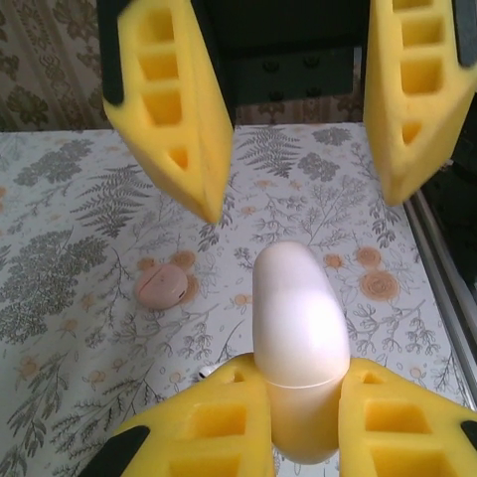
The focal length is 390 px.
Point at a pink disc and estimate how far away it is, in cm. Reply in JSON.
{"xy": [164, 286], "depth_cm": 37.2}
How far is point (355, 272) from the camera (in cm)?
40.6
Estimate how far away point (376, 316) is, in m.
0.37
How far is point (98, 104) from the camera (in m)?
0.67
